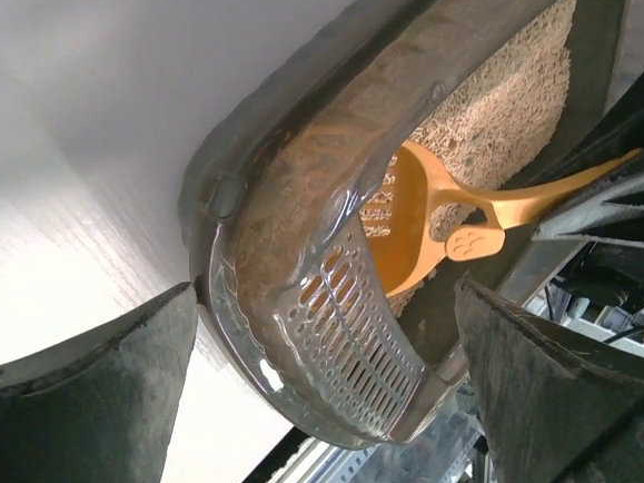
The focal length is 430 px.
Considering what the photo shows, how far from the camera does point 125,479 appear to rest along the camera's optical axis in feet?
0.32

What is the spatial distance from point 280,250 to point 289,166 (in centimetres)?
2.9

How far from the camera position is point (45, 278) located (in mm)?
166

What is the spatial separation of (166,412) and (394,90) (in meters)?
0.13

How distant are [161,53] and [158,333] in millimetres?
107

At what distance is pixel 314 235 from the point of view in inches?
5.70

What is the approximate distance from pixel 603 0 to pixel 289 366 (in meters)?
0.34

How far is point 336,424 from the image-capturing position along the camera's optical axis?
226 mm

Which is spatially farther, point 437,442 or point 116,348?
point 437,442

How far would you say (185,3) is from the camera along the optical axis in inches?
6.32

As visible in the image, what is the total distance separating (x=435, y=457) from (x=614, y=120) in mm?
577

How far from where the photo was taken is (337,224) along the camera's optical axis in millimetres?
148

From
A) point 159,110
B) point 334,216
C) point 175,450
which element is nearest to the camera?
point 334,216

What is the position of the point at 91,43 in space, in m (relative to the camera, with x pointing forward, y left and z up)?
(0.146, 0.078, 0.067)

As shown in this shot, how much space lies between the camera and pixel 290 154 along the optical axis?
148 millimetres

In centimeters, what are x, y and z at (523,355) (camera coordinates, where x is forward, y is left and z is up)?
(9.5, -4.5, -2.5)

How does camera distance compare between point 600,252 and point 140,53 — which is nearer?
point 140,53

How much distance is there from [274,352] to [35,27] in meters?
0.13

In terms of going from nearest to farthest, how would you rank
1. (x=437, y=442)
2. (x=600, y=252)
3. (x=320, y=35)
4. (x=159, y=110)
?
(x=159, y=110) < (x=320, y=35) < (x=600, y=252) < (x=437, y=442)

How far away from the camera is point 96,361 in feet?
0.28

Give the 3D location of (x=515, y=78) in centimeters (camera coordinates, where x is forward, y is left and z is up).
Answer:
(31.4, -14.3, 12.1)

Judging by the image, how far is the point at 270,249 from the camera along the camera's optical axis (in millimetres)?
146

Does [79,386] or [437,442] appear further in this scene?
[437,442]
